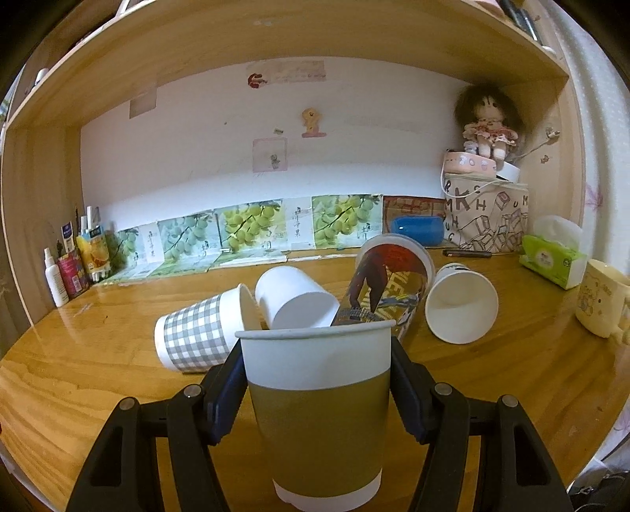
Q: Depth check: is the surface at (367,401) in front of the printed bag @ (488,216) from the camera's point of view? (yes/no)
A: yes
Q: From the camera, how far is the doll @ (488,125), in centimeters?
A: 36.3 cm
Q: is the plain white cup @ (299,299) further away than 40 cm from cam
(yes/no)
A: no
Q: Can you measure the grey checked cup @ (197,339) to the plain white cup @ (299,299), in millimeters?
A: 89 mm
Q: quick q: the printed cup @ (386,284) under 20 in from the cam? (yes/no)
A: yes
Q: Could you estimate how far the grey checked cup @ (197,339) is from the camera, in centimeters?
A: 16.1 cm
